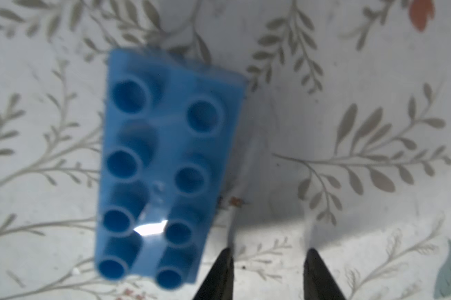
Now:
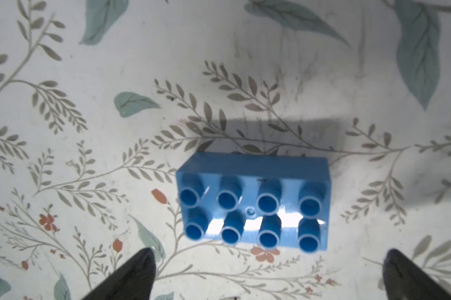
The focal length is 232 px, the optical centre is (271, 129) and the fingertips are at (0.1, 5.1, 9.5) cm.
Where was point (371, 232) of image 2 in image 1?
[279, 110]
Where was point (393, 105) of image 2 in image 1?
out of view
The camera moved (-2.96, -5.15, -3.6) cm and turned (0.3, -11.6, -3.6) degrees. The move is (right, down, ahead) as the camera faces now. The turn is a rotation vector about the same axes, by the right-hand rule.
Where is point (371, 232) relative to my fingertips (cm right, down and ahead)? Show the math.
In image 1: (279, 110)
Lens distortion: small
Without the rotation = (279, 110) rotated by (-0.3, 11.6, 3.6) degrees = (328, 113)
Parallax in y = 113 - 232 = -119 px
Pixels from centre = 113 - 129 = -16 px
Depth = (focal length × move down - pixels from centre × move ahead) / parallax = (232 × (-5.15) - (-16) × (-3.6)) / (-119) = (-1194.8 - 57.6) / (-119) = -1252.4 / (-119) = 10.5 cm
Right of the camera ≈ 4.5 cm
Down from the camera ≈ 4.3 cm
Offset = (right, down, depth) - fingertips = (4.5, 4.3, 10.5) - (0.1, 5.1, 9.5) = (4.4, -0.8, 1.0) cm
Is that point where the fingertips would close? maybe
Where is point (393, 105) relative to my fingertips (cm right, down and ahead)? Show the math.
In image 1: out of view, so can't triangulate
Estimated depth ≈ 9.2 cm
Right of the camera = (x - centre x) × depth / focal length = (393 - 271) × 9.2 / 232 = 4.8 cm
Down from the camera = (y - centre y) × depth / focal length = (105 - 129) × 9.2 / 232 = -1.0 cm
Offset = (right, down, depth) - fingertips = (4.8, -1.0, 9.2) - (0.1, 5.1, 9.5) = (4.7, -6.1, -0.3) cm
Is that point where the fingertips would close? no
